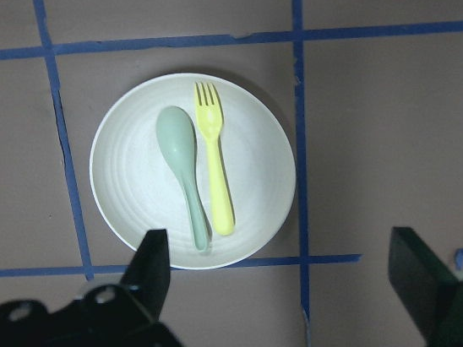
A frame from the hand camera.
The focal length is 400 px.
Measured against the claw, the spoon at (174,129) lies left.
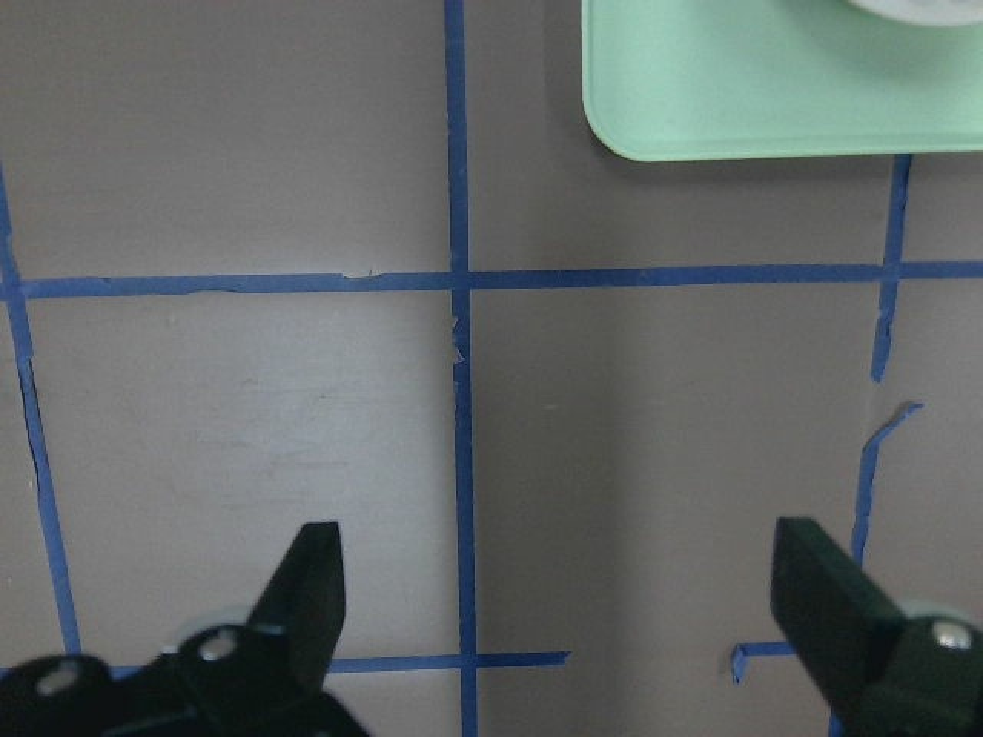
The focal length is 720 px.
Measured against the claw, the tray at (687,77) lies right.
